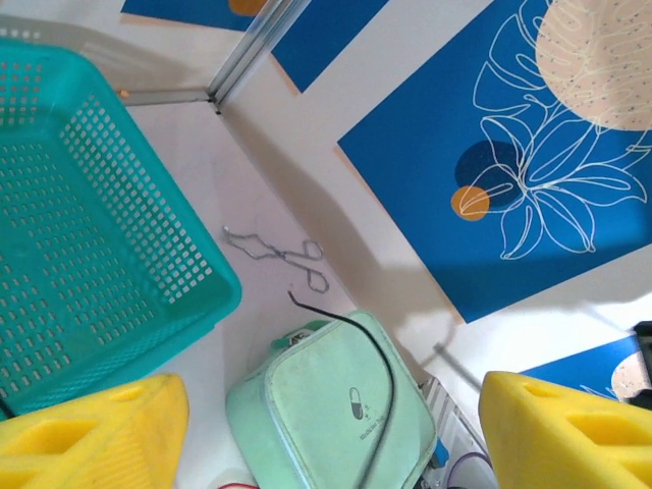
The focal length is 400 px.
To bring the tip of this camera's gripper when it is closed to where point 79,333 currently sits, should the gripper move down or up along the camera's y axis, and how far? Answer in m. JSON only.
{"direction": "down", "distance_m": 0.057}

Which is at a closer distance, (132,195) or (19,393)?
(19,393)

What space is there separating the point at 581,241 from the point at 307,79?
533 millimetres

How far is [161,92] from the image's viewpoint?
0.69m

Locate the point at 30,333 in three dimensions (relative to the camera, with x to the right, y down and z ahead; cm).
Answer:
(-28.1, 8.5, 37.5)

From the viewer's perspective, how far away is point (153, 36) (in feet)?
1.88

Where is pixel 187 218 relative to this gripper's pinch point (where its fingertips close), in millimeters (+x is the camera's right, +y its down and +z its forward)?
(-156, -63, 354)

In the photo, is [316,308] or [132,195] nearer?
[132,195]

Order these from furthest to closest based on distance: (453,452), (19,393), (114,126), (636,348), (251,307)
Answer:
(453,452), (636,348), (251,307), (114,126), (19,393)

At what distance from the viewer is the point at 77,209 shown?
46.6 cm

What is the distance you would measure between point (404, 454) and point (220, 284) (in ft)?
1.06

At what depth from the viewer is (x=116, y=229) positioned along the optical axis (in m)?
0.48

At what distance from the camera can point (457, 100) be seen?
62.7 centimetres

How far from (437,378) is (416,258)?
0.26 metres

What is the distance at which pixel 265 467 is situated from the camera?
43.6 cm

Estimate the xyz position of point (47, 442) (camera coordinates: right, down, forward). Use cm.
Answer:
(-4.9, 3.5, 7.0)

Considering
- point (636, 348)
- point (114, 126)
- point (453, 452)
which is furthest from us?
point (453, 452)

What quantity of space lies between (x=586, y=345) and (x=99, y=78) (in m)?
0.81

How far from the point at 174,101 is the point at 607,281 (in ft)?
2.54

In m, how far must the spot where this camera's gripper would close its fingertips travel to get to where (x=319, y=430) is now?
0.39

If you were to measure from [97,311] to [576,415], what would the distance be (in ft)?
1.51

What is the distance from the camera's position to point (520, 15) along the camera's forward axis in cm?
55.5

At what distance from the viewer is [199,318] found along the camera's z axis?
0.40m

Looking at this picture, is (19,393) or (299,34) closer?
(19,393)

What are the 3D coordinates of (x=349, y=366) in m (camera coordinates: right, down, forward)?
(0.031, 0.163, 0.532)

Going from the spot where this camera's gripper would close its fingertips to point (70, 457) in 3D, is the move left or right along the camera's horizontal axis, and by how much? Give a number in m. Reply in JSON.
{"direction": "left", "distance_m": 0.040}

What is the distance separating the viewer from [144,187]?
1.498 feet
